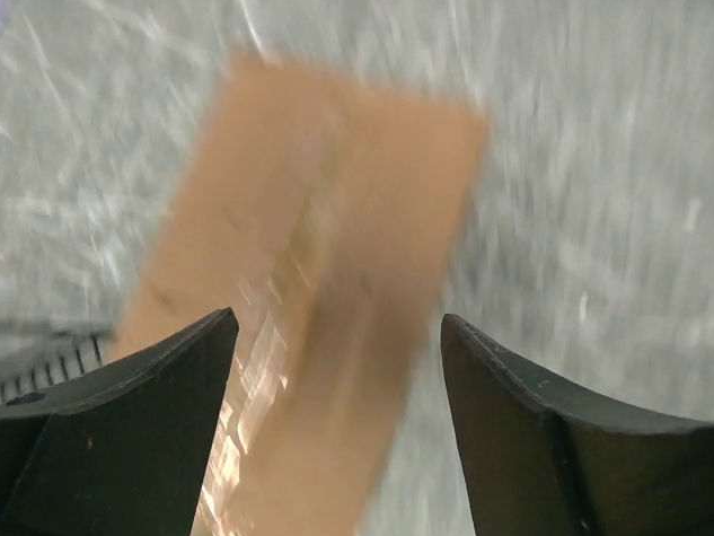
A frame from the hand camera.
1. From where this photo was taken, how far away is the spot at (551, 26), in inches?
14 inches.
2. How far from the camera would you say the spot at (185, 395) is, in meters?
0.11 meters.
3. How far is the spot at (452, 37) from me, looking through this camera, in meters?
0.37 meters.
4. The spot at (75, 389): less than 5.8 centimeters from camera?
No.
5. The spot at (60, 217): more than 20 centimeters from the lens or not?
Yes.
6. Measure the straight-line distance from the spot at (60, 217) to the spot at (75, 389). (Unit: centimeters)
37 centimeters.
